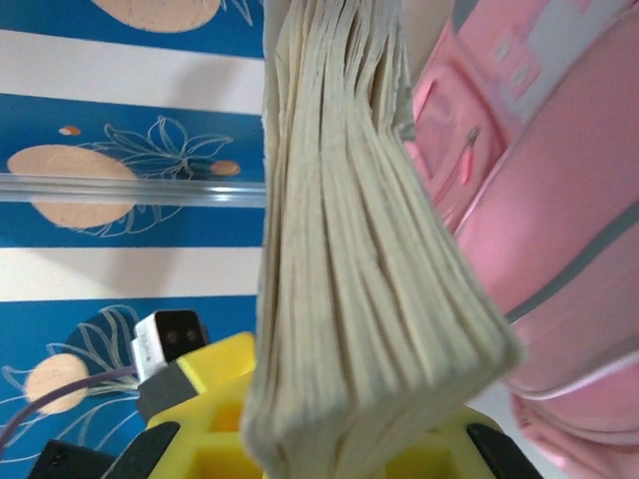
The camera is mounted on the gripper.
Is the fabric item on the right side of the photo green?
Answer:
No, the fabric item on the right is pink, with grey and white trim.
In three-dimensional space, how far apart are the spot at pixel (50, 63) and the bag at (559, 200)? Use inches. A rough figure will do.
Answer:
25
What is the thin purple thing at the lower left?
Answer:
It is a cable that runs to a small black and white connector.
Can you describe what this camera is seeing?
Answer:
A thick, cream-coloured stack of thin folded layers is held up close to the camera, with yellow and black gripper parts beneath it. On the left is a blue and white striped surface decorated with tan ovals and line-drawn flowers. A pink bag with a zip fills much of the right side.
For this image, determine the depth of the bag at (559, 200). Use inches. A rough figure will do.
Answer:
9
